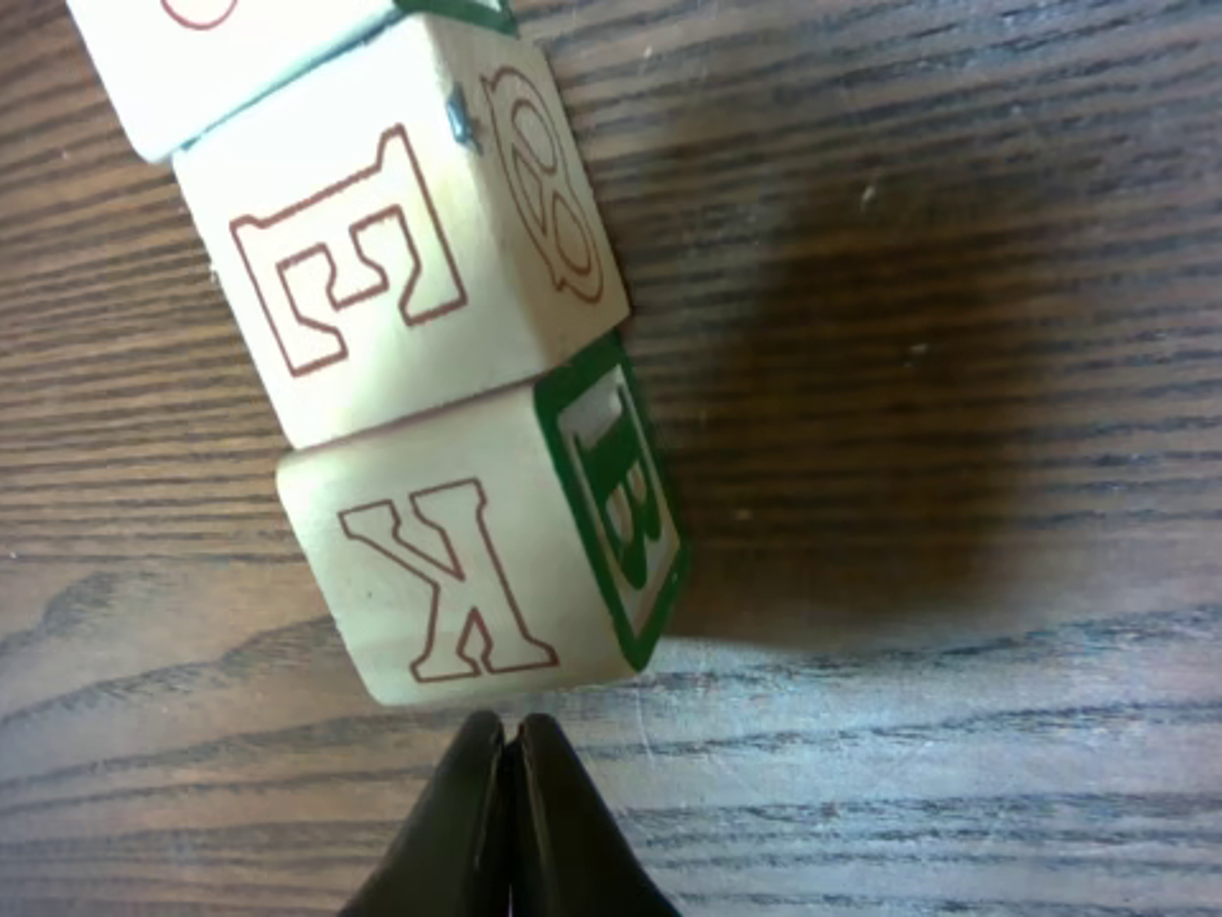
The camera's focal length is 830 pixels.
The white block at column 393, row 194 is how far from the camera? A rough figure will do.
That's 7 cm.
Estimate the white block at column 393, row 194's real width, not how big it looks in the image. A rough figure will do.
4 cm wide.
